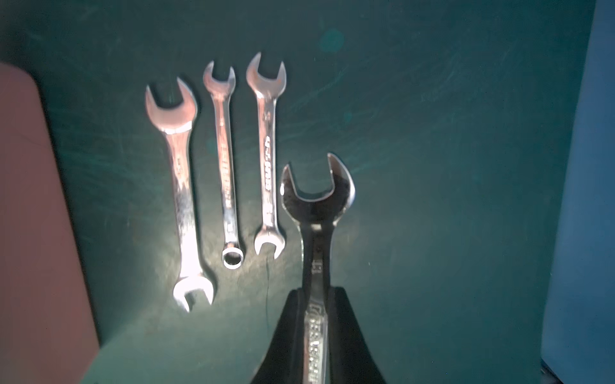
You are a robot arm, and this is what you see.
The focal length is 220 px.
1. Compute the depth of point (559, 85) in camera coordinates. Answer in mm. Digits only.
198
2. Give me the direct distance from point (263, 14) to point (270, 305). Answer in mm. Digits only.
221
3. Report the depth value at point (263, 14). Answer in mm. Digits only.
154
4. I'm trying to tell which is farther from the camera, point (270, 305) or point (437, 318).
point (437, 318)
5. i need the depth for point (319, 86)
Answer in mm. Digits only.
168
6. Where along the depth axis is point (463, 180), counting from the camera? Answer in mm. Digits only.
201
7. Could you estimate how far point (232, 172) is from the camera? Answer in mm. Digits only.
169
8. need distance point (559, 85) to point (463, 180)
Answer in mm. Digits only.
119
